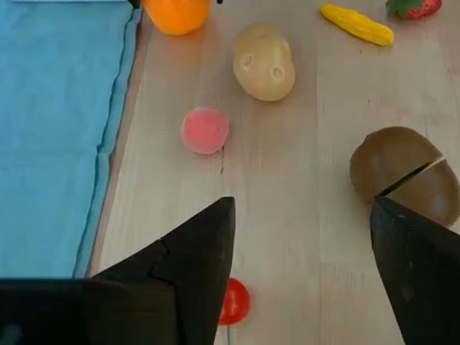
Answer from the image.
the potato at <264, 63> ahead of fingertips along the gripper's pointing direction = 0.143 m
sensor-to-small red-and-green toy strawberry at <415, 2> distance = 0.255 m
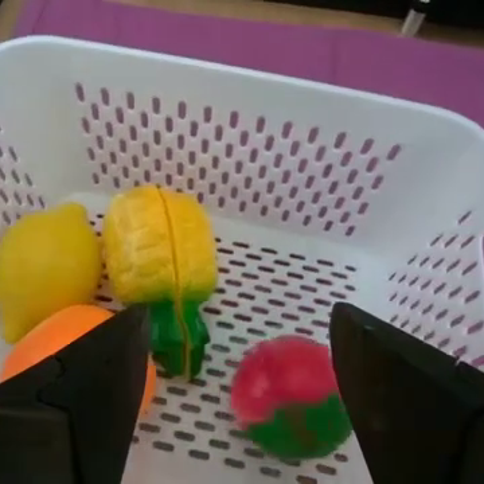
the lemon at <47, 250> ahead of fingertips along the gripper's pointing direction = 0.057 m
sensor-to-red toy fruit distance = 0.145 m
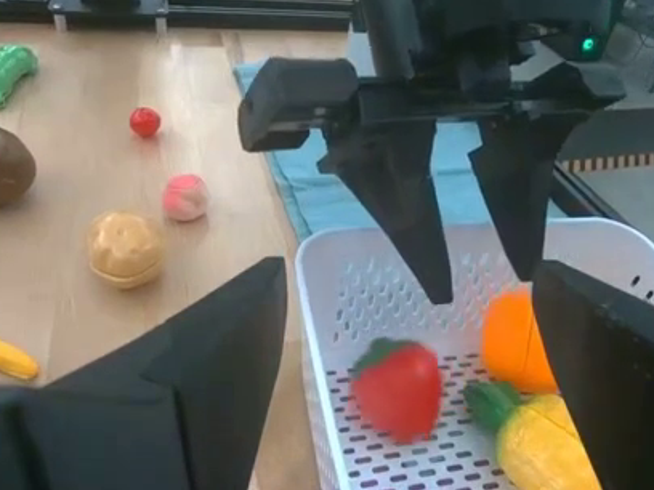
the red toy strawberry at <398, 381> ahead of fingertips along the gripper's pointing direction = 0.106 m
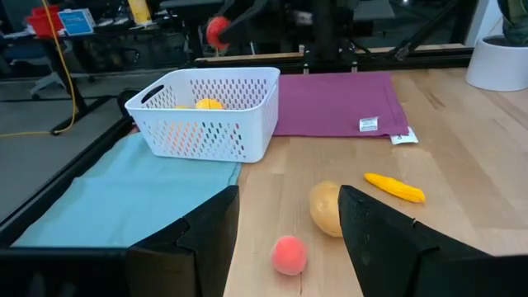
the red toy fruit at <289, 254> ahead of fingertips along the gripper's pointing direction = 0.079 m
